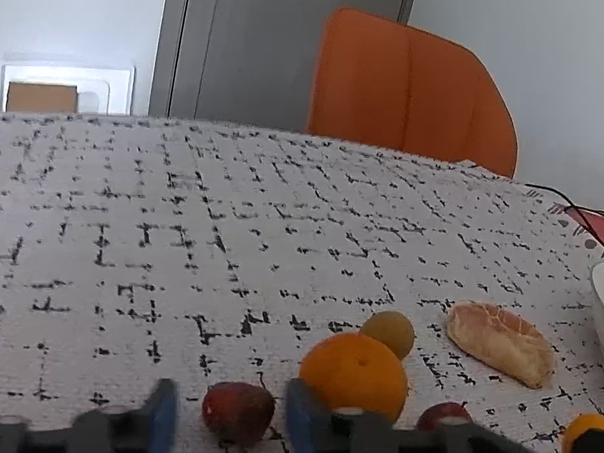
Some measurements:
Question: Tell me the distance between the camera and the dark red fruit at (x=236, y=408). Answer in a sentence.
Answer: The camera is separated from the dark red fruit at (x=236, y=408) by 6.1 inches.

Question: For my lab report, what is the width of the dark red fruit at (x=236, y=408)? Answer in a sentence.
Answer: A grasp on the dark red fruit at (x=236, y=408) requires a jaw opening of about 1.0 inches.

Question: What depth would a depth sensor at the camera report for the speckled cloth? Answer in a sentence.
Answer: From where the picture was taken, the speckled cloth is about 8.5 inches away.

Question: distance the small orange fruit at (x=350, y=368) and the speckled cloth at (x=39, y=269)
Answer in a sentence.
Answer: The distance separating the small orange fruit at (x=350, y=368) and the speckled cloth at (x=39, y=269) is roughly 5.9 inches.

